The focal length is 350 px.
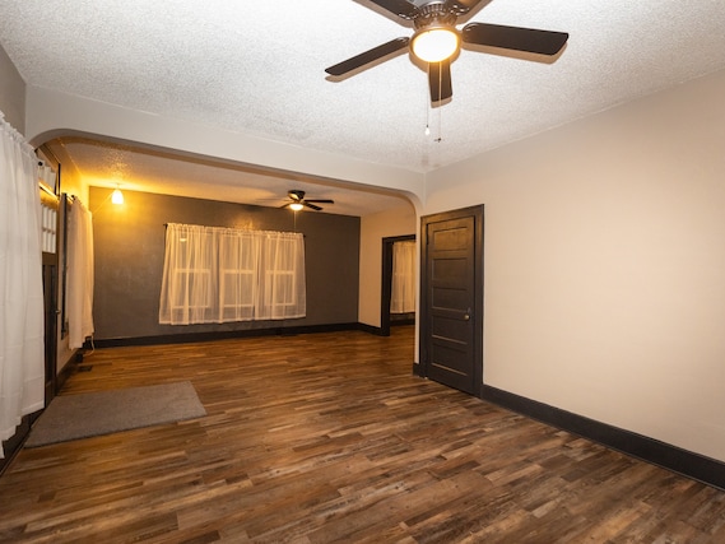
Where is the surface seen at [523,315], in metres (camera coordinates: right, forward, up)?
(1.63, 3.57, -0.44)

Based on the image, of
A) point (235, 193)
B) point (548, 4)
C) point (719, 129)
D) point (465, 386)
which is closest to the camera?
point (548, 4)

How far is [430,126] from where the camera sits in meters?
3.31

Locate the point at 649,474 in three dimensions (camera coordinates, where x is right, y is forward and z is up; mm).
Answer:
(2014, 2462, -1422)

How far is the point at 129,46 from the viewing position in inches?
87.7

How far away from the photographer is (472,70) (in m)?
2.39

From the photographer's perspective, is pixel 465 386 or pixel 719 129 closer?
pixel 719 129

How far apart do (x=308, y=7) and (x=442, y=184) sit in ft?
9.70

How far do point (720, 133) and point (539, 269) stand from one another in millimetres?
1563

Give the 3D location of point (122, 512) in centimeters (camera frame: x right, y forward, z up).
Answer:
(-136, 203, -136)

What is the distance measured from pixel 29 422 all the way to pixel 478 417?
395 cm

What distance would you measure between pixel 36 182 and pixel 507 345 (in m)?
4.25

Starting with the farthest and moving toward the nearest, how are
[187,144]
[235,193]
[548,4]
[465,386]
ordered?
[235,193], [465,386], [187,144], [548,4]

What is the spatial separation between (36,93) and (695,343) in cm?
512

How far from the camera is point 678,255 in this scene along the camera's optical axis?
2498mm

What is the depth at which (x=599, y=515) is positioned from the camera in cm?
204

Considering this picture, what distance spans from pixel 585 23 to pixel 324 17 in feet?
4.68

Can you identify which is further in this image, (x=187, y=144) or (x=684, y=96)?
(x=187, y=144)

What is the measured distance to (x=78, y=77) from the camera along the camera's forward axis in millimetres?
2590

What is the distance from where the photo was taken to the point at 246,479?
2.36m

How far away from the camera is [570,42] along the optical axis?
2.09 meters

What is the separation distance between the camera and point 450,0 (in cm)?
151

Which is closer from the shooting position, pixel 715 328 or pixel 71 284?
pixel 715 328
